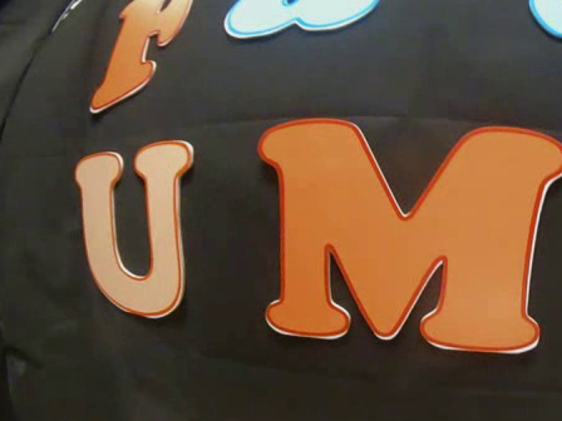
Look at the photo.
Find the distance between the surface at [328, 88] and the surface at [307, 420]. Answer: Best guess: 52.0 centimetres.
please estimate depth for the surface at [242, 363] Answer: 56.4 centimetres.
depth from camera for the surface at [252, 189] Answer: I'd say 52.2 centimetres.
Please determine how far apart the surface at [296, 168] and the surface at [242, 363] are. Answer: Approximately 32.3 centimetres.
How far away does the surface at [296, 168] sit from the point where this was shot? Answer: Approximately 49.1 centimetres.
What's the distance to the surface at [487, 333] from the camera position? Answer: The depth is 40.9 centimetres.
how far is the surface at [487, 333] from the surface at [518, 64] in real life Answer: ~37.6 centimetres
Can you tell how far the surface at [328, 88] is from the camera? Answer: 47.5 centimetres from the camera.
